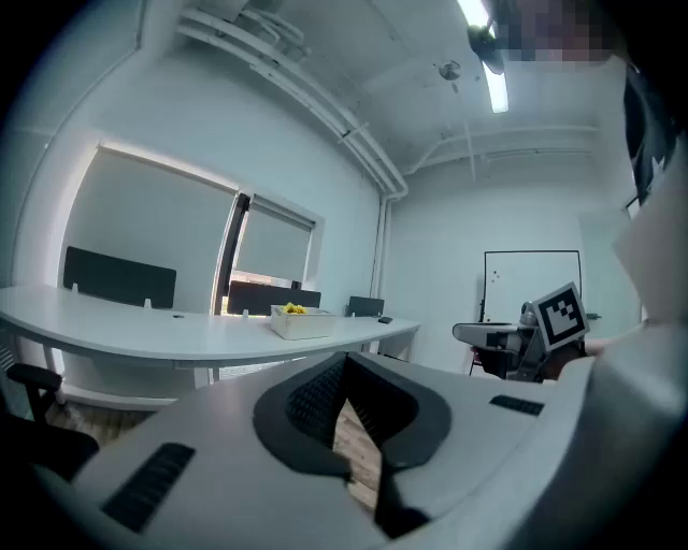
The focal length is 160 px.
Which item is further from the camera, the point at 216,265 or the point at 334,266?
the point at 334,266

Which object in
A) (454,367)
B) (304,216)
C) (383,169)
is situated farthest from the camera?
(383,169)

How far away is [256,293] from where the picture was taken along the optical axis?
3.533 ft

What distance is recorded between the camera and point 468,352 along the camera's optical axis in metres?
1.708

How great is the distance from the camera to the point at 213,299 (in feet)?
3.426

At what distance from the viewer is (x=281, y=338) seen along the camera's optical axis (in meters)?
0.779

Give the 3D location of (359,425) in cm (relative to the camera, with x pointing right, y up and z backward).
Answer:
(12.8, -119.8, -100.6)

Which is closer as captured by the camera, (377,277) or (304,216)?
(304,216)

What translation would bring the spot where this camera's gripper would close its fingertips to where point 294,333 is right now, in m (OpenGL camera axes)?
(-0.264, -0.252, -0.685)

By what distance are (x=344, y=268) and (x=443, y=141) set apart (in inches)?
91.80

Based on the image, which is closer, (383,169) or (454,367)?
(454,367)

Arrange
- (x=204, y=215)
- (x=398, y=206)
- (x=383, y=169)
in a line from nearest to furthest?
(x=204, y=215)
(x=383, y=169)
(x=398, y=206)

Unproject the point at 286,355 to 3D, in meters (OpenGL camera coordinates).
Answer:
(-0.259, -0.366, -0.674)

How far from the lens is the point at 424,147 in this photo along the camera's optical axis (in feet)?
6.745

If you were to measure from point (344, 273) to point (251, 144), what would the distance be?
157.2cm

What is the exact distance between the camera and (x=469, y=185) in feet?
6.424

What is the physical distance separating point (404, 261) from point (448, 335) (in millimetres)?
1252

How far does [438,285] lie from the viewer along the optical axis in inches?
82.55

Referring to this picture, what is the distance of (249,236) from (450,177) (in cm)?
298.3

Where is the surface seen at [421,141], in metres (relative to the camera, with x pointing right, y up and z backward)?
(1.210, 2.066, -1.945)

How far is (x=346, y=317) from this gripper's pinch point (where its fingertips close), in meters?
1.754

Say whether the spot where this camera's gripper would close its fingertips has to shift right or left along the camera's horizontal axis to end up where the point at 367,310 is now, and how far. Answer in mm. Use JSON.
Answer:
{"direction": "right", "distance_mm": 298}

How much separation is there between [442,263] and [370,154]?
1.826 metres

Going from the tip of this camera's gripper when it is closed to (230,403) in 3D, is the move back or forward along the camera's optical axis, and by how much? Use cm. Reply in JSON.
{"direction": "back", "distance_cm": 6.4}

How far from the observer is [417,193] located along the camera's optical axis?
96.66 inches

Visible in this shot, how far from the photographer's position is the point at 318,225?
1.691 meters

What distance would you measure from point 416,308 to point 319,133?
8.548 feet
